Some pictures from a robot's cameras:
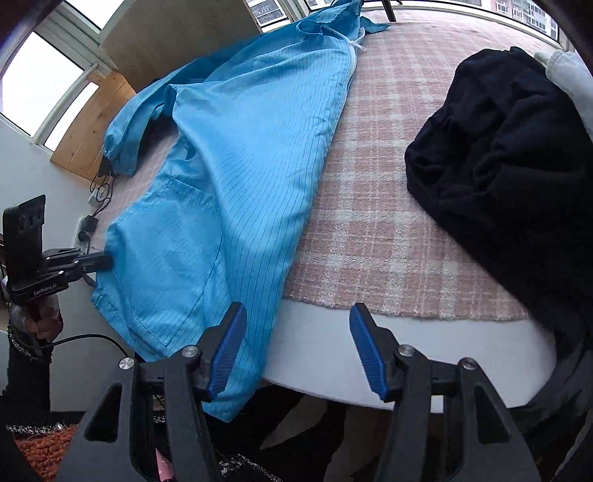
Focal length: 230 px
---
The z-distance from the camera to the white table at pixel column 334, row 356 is 0.157 meters.
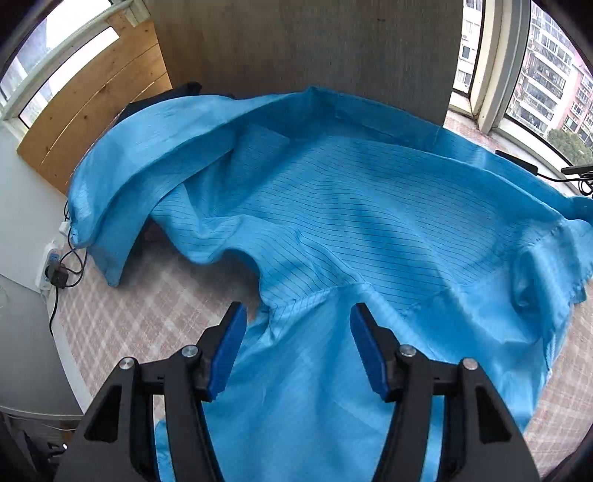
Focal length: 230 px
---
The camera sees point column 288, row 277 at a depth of 0.172 meters.
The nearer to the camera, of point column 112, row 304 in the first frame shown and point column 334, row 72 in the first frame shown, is point column 112, row 304 in the first frame shown.
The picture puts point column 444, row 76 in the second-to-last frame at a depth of 0.189 meters.
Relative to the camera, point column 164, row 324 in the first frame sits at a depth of 0.181 meters.
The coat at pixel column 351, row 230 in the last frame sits 0.208 meters from the camera.
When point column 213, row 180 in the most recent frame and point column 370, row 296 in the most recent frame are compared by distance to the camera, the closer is point column 370, row 296 in the most recent frame.
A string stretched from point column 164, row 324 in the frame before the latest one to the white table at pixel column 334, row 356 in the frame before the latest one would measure 0.157 meters.
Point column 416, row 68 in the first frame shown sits 0.211 meters from the camera.
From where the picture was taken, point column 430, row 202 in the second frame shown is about 0.192 meters away.
